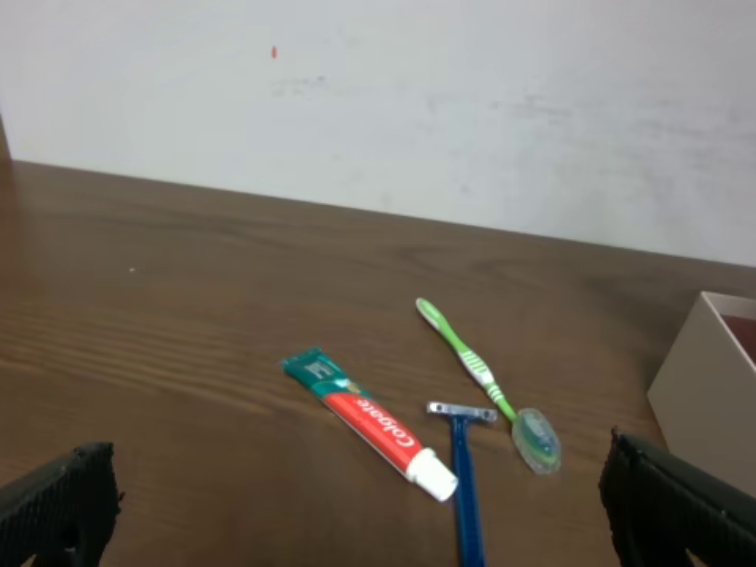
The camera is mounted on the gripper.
Question: Gripper needs to go left or right to reach the green toothbrush at x=533, y=433?
Answer: Right.

Question: What side-to-side motion aligns the claw with the toothpaste tube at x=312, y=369?
Answer: 2.6 cm left.

Question: In the approach direction, what's the distance between the fingertips and the toothpaste tube?
Answer: 21.9 cm.

Question: how much further does the gripper need to advance to be level with the green toothbrush at x=533, y=433
Answer: 17.0 cm.

